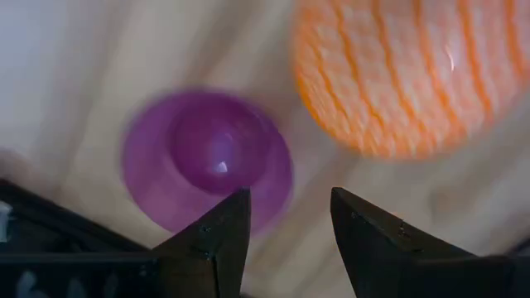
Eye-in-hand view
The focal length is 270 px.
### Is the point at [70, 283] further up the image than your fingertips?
no

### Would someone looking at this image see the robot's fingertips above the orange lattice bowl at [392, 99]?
no

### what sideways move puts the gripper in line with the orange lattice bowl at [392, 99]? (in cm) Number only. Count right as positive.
6.5

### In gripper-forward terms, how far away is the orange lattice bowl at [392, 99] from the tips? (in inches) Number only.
2.5

